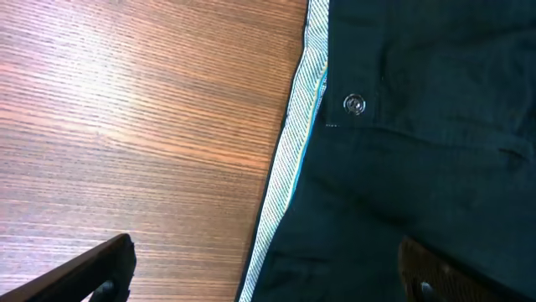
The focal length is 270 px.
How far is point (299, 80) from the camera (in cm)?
19.3
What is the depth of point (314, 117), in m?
0.197
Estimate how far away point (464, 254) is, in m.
0.245
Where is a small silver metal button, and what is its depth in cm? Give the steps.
Location: (354, 104)
Edges: (350, 113), (359, 95)
Span in pixels = √((359 − 350)² + (113 − 95)²) = 20 px
Physical span ≈ 1.5 cm
Depth = focal length × physical span / span in pixels = 270 × 1.5 / 20 = 20.2 cm
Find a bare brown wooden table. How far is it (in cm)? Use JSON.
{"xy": [126, 109], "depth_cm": 18.0}
